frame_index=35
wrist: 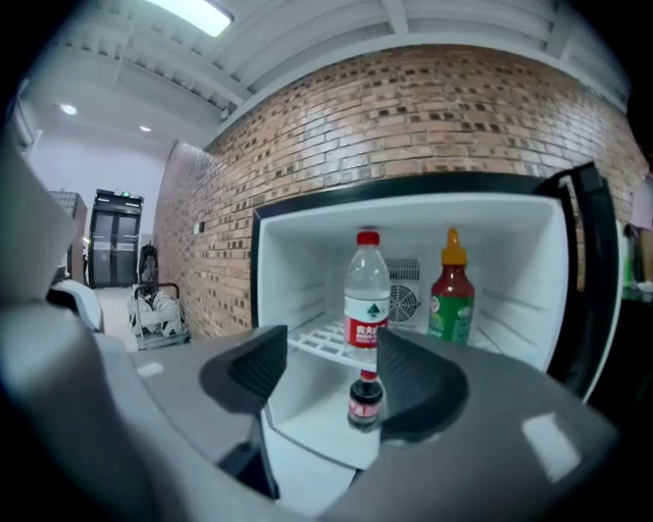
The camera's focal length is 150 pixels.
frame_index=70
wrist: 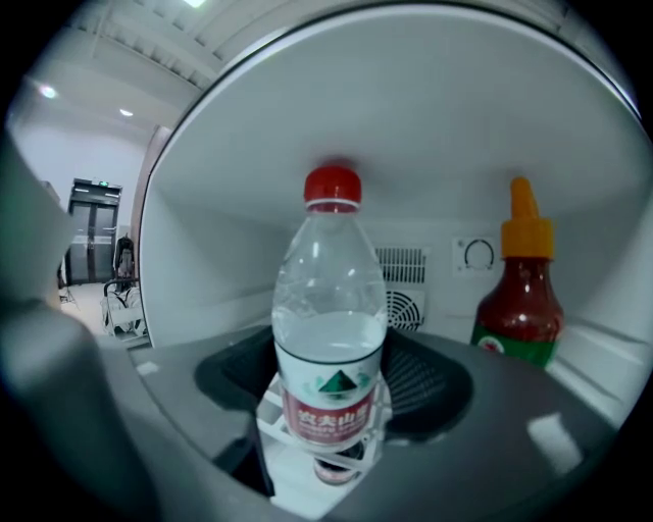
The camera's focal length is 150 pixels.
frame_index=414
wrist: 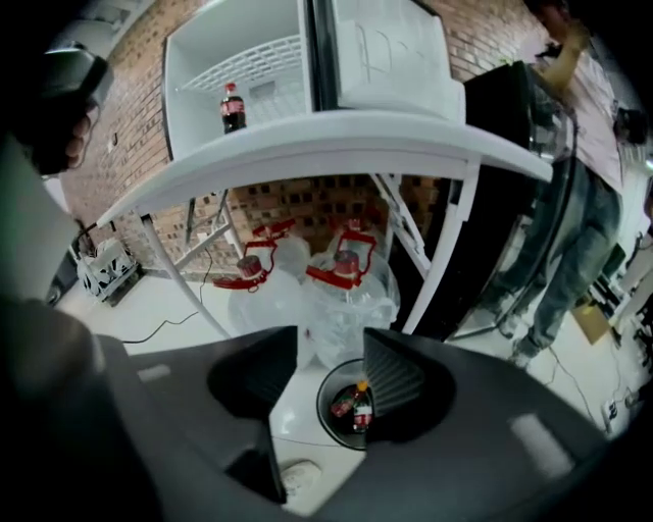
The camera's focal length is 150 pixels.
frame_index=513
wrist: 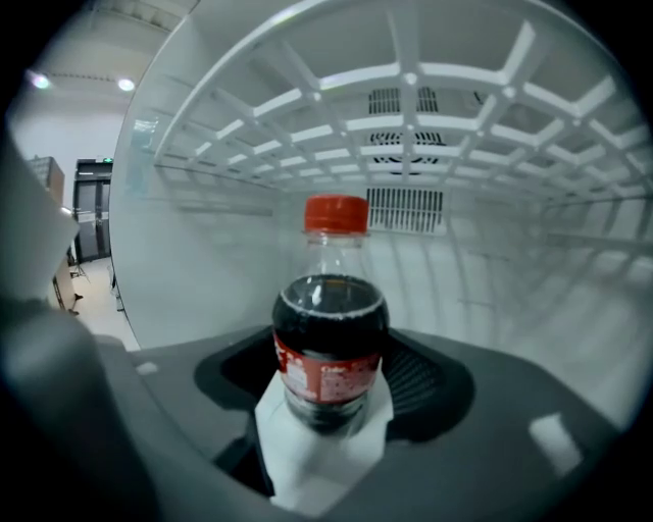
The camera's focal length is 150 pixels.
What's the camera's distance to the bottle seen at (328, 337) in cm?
approximately 5.6 cm

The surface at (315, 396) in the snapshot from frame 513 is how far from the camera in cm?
approximately 6.1 cm

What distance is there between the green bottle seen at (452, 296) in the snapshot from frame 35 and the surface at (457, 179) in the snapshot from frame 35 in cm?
approximately 12.4 cm

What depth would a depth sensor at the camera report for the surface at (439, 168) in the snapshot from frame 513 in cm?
approximately 9.6 cm

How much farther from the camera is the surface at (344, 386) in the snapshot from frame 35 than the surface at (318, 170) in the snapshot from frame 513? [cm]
20.6 cm

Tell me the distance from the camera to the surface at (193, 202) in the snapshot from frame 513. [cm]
approximately 11.6 cm

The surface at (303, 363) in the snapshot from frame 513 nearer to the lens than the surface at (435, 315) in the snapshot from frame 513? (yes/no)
yes

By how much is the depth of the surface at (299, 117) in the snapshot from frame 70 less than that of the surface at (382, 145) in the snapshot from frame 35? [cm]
45.9 cm

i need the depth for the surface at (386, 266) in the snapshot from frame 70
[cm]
approximately 20.7 cm

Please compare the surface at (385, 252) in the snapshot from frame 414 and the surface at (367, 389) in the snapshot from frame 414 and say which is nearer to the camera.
the surface at (367, 389) in the snapshot from frame 414

